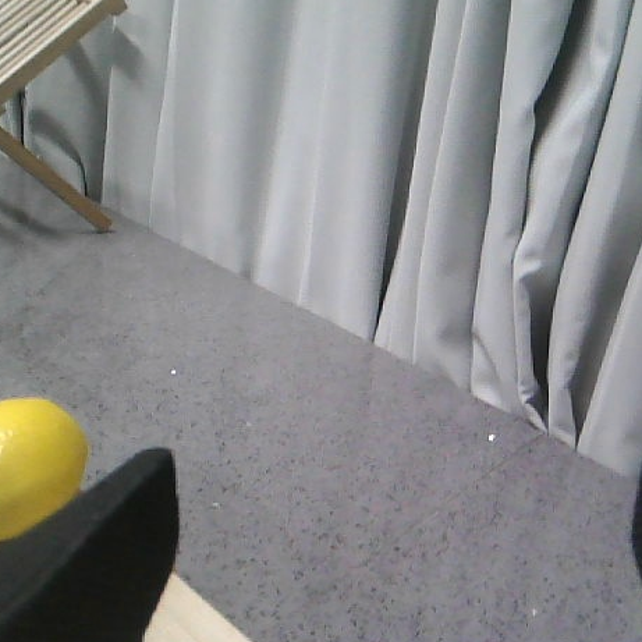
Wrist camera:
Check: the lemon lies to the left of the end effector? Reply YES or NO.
YES

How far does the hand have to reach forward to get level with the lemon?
181 millimetres or so.

